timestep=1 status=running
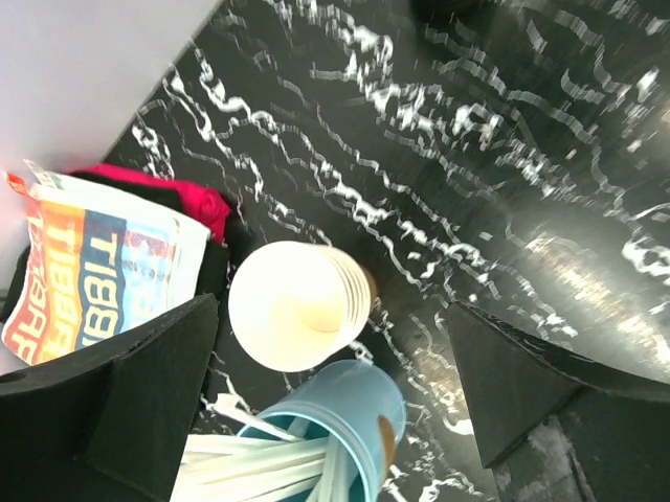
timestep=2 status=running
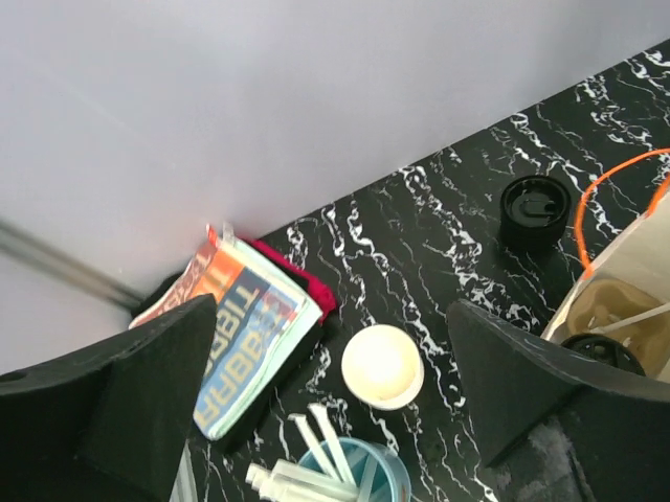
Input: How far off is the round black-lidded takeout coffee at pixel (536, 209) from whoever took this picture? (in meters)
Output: 0.574
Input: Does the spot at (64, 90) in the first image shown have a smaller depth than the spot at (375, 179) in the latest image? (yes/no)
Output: yes
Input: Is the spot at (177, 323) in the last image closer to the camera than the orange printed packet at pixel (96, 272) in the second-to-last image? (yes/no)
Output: yes
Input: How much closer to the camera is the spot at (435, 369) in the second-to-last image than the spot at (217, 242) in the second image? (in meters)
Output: 0.276
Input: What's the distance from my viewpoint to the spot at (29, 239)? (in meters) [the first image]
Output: 0.534
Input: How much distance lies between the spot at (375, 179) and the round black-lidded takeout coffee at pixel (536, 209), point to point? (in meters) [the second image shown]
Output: 0.280
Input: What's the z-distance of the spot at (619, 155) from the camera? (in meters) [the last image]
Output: 0.646
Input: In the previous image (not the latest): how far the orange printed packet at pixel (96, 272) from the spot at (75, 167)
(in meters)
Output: 0.154
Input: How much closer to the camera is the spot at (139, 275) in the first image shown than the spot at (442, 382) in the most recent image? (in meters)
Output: 0.131
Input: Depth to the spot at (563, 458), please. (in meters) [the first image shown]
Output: 0.076
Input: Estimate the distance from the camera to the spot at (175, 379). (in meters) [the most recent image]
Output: 0.112
